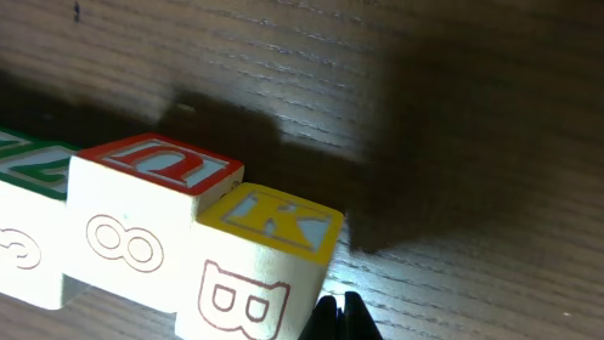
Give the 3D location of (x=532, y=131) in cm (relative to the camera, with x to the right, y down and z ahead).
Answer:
(5.5, -0.9, 9.0)

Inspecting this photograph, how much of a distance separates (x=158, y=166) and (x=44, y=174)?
32mm

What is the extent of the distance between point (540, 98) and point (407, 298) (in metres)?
0.062

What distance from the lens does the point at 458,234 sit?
0.101 meters

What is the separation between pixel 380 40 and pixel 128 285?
0.080 meters

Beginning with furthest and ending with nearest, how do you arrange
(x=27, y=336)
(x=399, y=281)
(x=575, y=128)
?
1. (x=27, y=336)
2. (x=399, y=281)
3. (x=575, y=128)

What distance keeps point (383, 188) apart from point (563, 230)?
0.047 metres

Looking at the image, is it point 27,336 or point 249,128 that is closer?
point 249,128

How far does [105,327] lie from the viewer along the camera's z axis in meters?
0.137

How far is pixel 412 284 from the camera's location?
0.352 ft

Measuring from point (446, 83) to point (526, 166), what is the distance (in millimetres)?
29

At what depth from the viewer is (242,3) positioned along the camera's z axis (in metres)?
0.099

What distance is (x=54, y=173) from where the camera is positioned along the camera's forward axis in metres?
0.101

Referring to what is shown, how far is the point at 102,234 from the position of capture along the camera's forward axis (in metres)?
0.086

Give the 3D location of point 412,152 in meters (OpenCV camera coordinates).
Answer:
(0.028, -0.004, 0.098)

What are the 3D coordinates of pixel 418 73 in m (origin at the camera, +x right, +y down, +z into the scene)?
(0.028, -0.023, 0.093)

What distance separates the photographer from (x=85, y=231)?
0.087m

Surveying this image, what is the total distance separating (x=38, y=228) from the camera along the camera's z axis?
0.092 metres

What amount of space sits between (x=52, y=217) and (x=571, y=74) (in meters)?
0.121

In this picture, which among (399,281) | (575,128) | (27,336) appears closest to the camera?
(575,128)

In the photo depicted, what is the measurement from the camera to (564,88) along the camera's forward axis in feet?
0.284

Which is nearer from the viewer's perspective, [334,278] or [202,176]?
[202,176]

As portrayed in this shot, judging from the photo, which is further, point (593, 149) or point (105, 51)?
point (105, 51)
